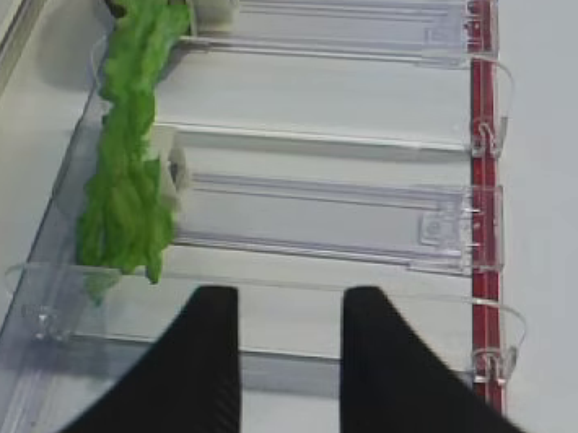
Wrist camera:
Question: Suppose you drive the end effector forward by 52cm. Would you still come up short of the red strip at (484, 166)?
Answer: no

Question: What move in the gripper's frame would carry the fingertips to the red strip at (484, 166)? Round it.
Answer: It's 8cm to the right, 6cm down and 22cm forward in the gripper's frame.

